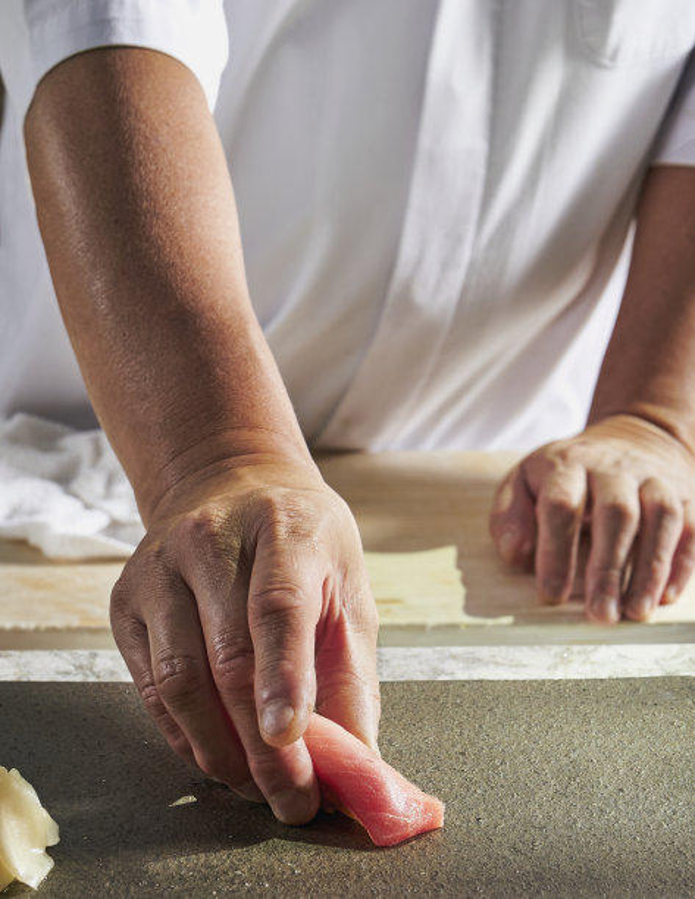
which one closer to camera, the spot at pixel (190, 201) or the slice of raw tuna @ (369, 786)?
slice of raw tuna @ (369, 786)

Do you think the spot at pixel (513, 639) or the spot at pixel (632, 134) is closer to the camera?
spot at pixel (513, 639)

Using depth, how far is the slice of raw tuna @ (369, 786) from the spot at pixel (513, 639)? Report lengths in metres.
0.168

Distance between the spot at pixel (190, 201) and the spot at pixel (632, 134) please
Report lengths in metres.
0.272

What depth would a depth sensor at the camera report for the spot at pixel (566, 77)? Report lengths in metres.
0.809

